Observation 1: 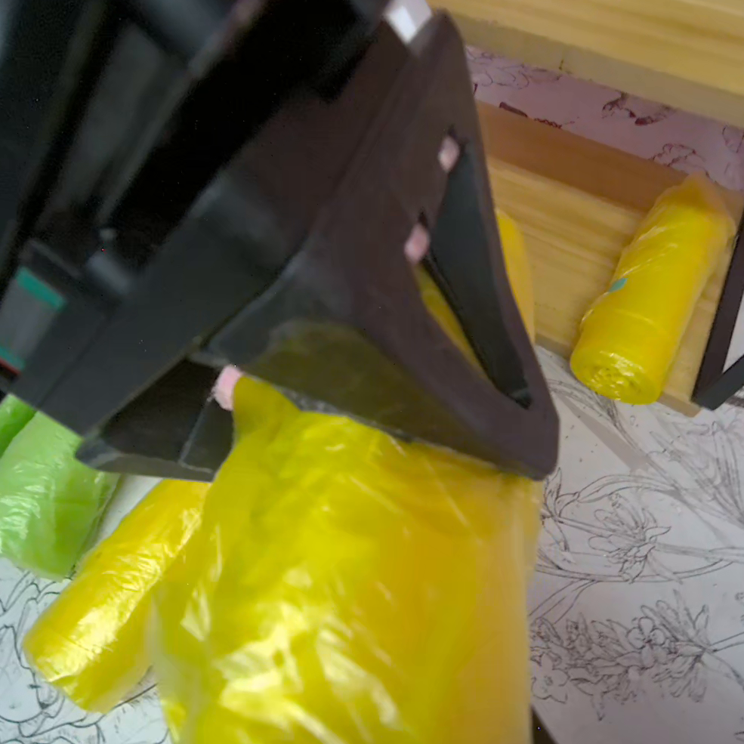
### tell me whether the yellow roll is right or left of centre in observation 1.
right

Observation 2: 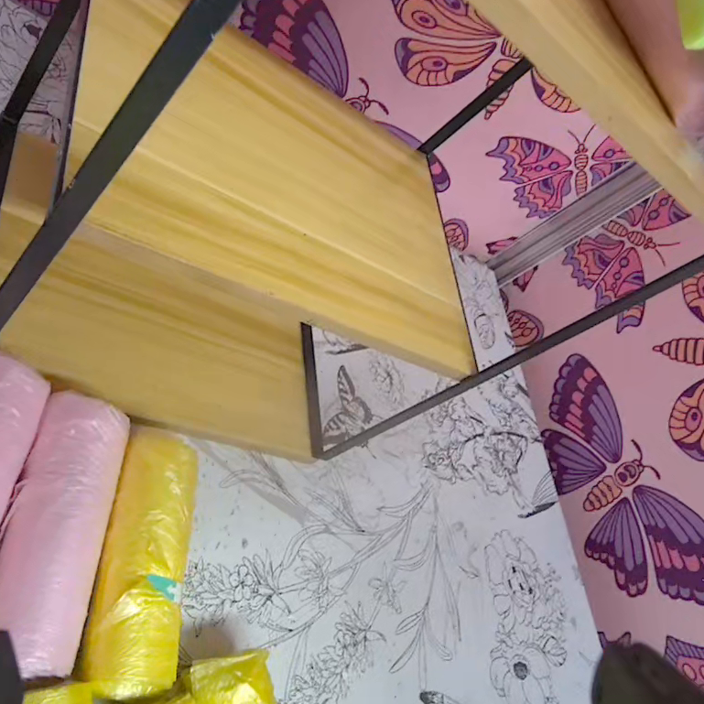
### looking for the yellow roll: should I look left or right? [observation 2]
left

